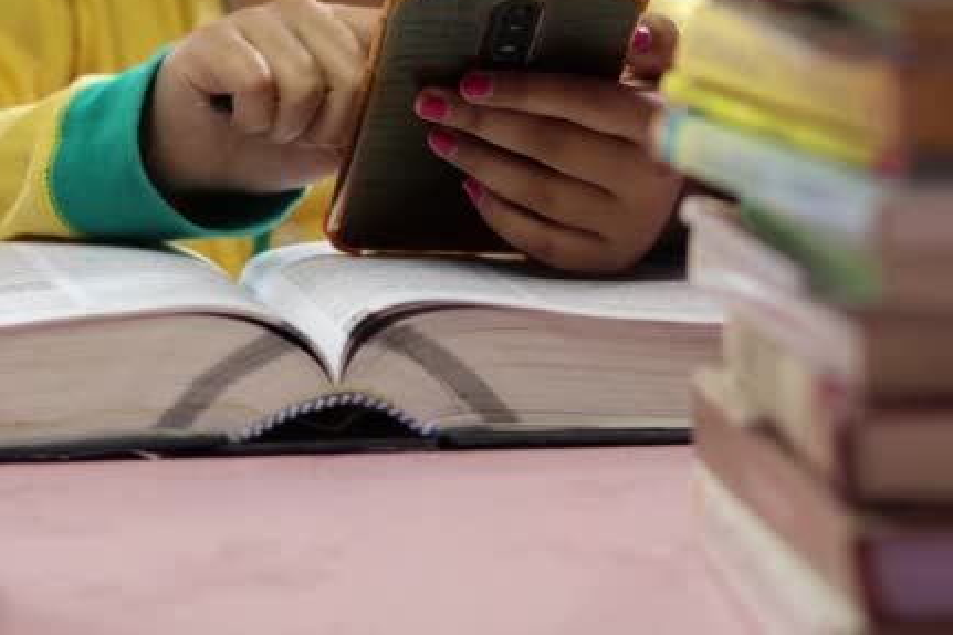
Need depth of the open book at (290, 350) from the camera. (Unit: cm) Round it. -> 90 cm
depth of the red book at (823, 521)
(Unit: cm) Round it. -> 67 cm
the camera and the smartphone at (452, 47) more than 40 cm apart? Yes or no? -> Yes
Tell me the distance from the viewpoint to the teal cuff at (124, 180). (Unit: cm) Round it. -> 111 cm
Is the point at (598, 202) less than 200 cm out from the lens? Yes or no? -> Yes
quick q: the point at (604, 151) under 50 cm from the cam? Yes or no? -> No
